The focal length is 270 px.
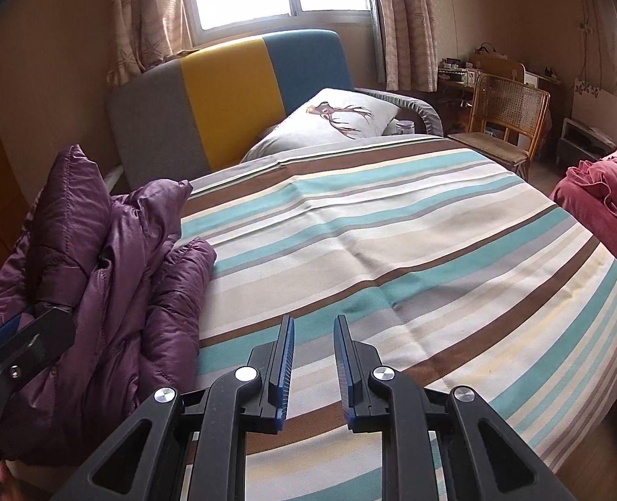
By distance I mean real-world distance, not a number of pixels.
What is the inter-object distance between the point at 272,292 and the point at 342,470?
152 millimetres

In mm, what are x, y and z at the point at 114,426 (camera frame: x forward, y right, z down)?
(110, -130, 115)

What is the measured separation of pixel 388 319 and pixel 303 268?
0.299ft

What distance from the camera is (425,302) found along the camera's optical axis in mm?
190

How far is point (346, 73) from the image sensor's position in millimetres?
1078

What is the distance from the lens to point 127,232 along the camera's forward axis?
15.9 centimetres

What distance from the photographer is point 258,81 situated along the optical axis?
3.167 ft

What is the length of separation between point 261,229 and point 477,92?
4.462 ft

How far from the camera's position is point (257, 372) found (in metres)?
0.08

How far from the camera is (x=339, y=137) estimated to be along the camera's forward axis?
710mm

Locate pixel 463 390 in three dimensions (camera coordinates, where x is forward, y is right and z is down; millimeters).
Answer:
(62, 47, 42)

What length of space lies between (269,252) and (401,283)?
133 millimetres

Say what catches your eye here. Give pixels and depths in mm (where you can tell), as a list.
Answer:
- red ruffled blanket (615, 212)
- wicker chair (502, 117): 964 mm
- white pillow (330, 122): 744 mm
- striped bed cover (399, 247): 245 mm

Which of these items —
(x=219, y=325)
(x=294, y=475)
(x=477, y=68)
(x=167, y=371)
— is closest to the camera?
(x=294, y=475)

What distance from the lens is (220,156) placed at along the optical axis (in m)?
1.05

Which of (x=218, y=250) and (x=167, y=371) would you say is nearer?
(x=167, y=371)

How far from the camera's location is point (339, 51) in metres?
1.02

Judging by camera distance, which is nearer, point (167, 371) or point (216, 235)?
point (167, 371)
